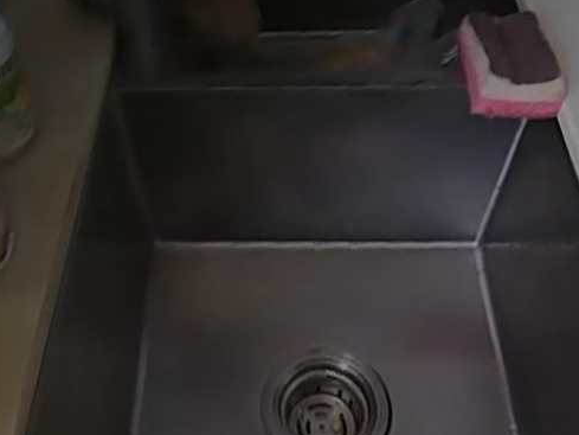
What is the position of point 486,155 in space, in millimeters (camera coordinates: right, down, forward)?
(180, -58, 667)

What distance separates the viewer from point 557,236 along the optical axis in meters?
0.709

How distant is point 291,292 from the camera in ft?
2.335

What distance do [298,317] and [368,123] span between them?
214mm

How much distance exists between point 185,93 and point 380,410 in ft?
1.033

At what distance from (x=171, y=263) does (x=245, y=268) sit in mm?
75

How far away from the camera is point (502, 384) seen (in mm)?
648

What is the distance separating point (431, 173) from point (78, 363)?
0.644 meters

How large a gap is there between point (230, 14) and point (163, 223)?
0.206m

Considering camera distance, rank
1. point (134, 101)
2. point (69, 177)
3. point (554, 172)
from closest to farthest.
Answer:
point (69, 177), point (134, 101), point (554, 172)

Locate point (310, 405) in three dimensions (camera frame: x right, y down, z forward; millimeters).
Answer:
(18, 176, 666)

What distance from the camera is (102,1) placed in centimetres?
59.0

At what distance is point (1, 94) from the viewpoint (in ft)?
1.481

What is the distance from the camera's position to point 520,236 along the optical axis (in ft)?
2.334

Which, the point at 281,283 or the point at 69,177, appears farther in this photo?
the point at 281,283

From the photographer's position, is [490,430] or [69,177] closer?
[69,177]

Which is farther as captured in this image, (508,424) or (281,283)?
(281,283)

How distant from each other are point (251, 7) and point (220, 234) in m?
0.219

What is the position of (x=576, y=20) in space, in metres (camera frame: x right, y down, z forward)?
(0.241, -0.167, 0.615)

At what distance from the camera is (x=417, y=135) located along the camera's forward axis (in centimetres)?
64.5

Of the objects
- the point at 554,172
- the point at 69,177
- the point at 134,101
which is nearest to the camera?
the point at 69,177

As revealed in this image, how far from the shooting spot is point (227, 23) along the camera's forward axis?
2.108ft

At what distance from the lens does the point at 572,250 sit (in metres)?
0.707
